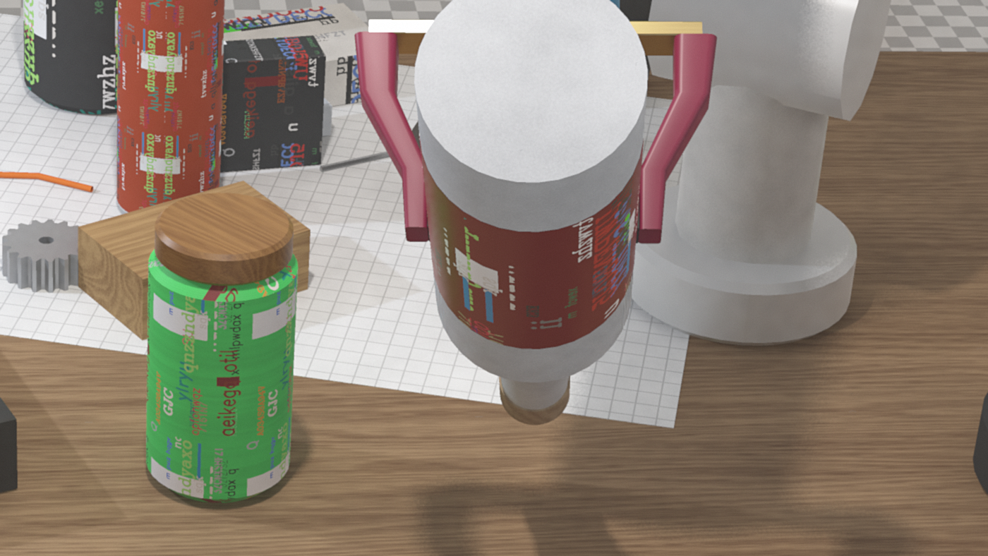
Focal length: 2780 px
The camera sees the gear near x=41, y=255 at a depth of 1.36 meters.
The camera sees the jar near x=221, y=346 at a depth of 1.17 meters.
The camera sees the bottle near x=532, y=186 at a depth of 0.89 meters.
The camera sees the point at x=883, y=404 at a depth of 1.33 meters.
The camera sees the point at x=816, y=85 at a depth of 1.30 meters.
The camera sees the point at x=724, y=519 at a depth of 1.23 meters.
